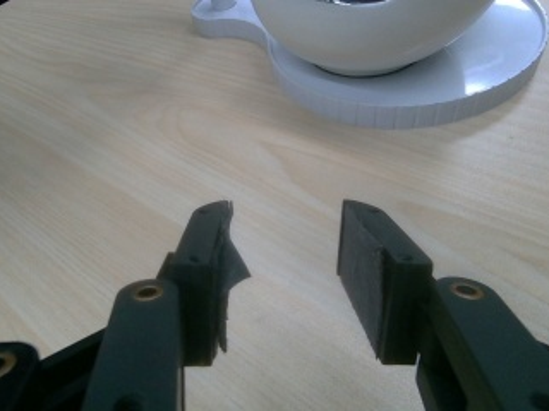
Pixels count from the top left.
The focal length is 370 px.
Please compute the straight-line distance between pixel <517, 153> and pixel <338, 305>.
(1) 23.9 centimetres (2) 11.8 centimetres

(2) 11.8 centimetres

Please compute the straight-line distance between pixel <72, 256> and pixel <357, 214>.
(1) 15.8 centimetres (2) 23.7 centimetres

(1) 15.8 centimetres

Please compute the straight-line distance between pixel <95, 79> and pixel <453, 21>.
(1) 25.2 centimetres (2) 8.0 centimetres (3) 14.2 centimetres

(1) 25.2 centimetres

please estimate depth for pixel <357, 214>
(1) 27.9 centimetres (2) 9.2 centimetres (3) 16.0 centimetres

(2) 9.2 centimetres

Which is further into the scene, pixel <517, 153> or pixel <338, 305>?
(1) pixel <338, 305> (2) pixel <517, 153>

(2) pixel <517, 153>

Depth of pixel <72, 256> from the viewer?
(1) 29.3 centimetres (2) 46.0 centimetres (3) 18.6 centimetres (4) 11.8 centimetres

(3) 18.6 centimetres

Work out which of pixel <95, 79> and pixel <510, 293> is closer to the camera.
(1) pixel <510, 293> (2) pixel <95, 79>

(1) pixel <510, 293>

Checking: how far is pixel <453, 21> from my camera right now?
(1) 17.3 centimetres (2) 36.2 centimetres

(1) 17.3 centimetres

